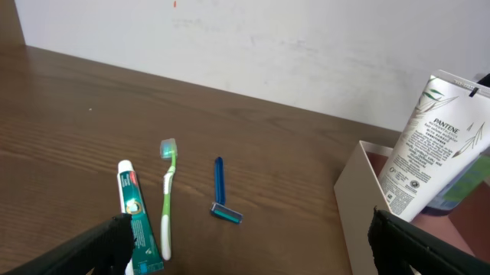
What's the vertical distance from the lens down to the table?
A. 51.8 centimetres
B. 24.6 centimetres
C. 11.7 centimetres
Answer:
B
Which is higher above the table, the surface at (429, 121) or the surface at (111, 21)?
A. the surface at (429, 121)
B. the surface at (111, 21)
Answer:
A
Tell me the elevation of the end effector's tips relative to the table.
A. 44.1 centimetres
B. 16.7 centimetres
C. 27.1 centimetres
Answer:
B
